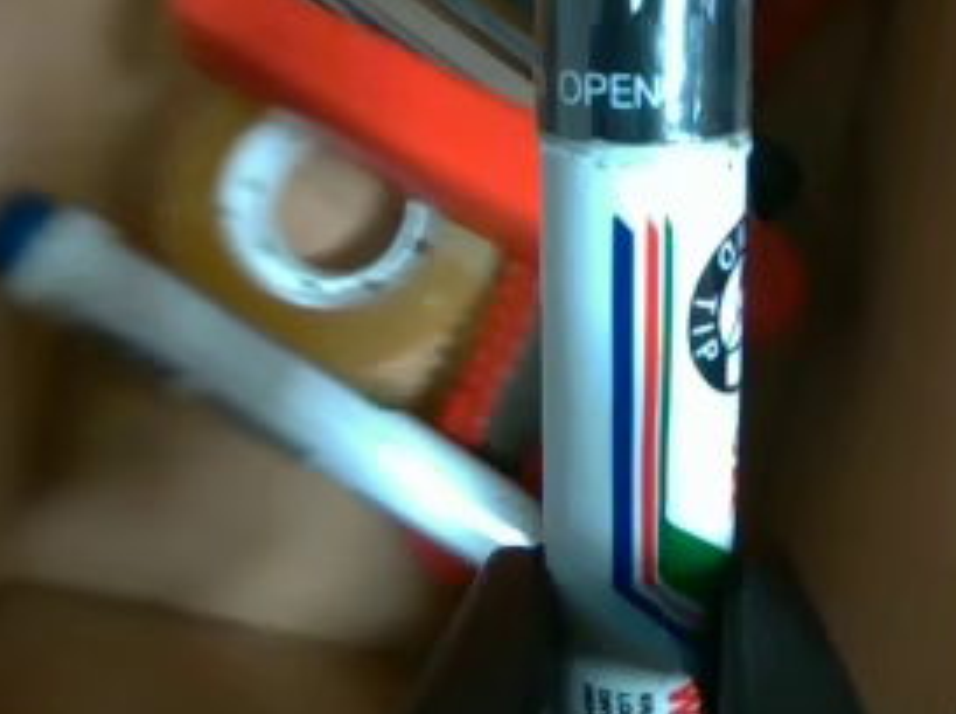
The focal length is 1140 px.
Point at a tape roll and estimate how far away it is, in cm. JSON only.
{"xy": [372, 313], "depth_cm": 19.9}
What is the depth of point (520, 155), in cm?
17.1
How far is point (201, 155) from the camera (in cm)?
19.6
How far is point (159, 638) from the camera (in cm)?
19.7
